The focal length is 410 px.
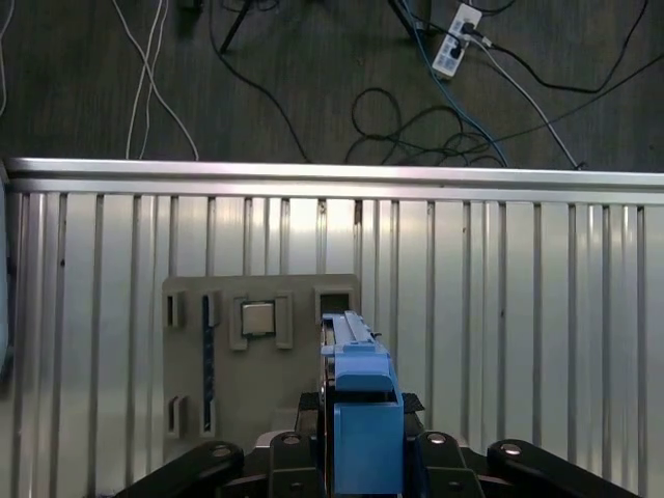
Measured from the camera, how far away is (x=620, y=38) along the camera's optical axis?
1.353m

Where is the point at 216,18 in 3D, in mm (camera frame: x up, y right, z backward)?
(753, -362, -1304)

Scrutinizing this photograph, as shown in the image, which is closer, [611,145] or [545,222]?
[545,222]

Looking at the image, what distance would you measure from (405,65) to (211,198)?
1.083 metres

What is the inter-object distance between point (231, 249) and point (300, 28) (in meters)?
1.120

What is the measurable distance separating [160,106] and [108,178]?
97.6 cm

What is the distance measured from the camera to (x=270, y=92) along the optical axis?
51.28 inches

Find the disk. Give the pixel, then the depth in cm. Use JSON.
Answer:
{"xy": [364, 415], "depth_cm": 12.1}

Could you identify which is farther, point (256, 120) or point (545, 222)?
point (256, 120)

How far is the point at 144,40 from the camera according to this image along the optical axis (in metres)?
1.301

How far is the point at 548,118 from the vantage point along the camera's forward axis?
1332 mm

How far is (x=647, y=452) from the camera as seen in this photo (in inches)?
17.73

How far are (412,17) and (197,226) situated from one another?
115.4 cm

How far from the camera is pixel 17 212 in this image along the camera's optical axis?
0.438 metres

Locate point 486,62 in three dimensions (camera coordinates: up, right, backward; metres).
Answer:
(0.618, 0.507, -1.322)

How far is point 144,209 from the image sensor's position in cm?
44.3

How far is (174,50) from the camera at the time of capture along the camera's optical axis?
1302 mm
